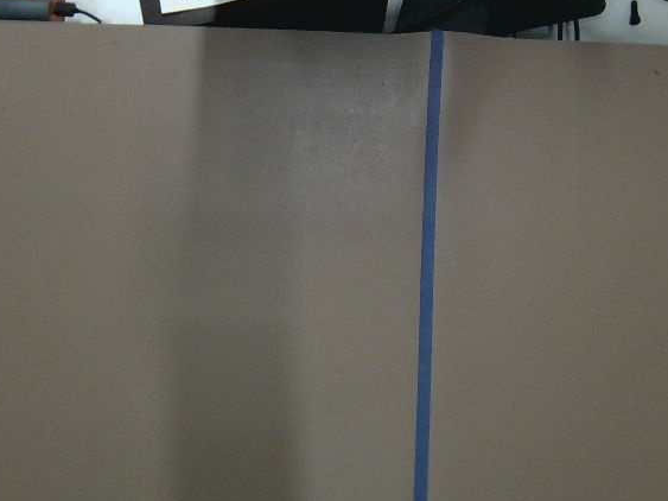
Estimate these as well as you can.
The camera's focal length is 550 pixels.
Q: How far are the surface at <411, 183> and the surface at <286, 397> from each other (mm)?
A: It's about 189 mm.
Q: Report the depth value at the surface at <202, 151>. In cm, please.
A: It's about 43.5 cm away.
